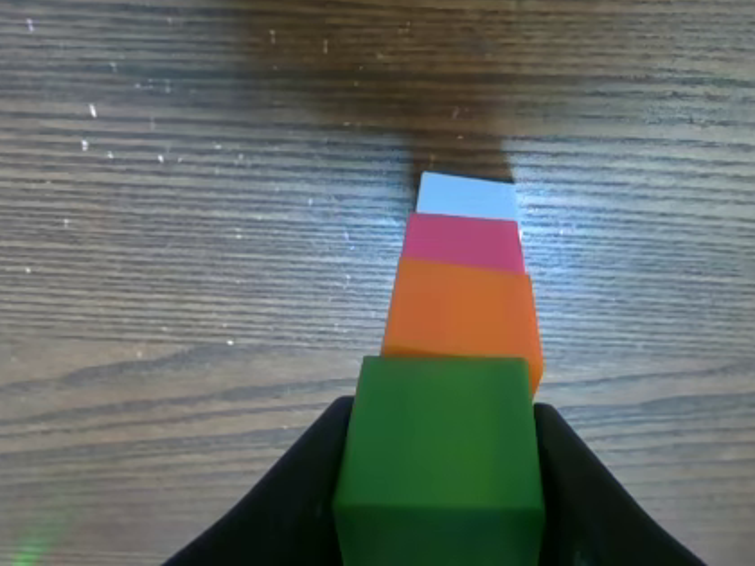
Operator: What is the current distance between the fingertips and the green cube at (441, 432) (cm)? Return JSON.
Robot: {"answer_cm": 2.0}
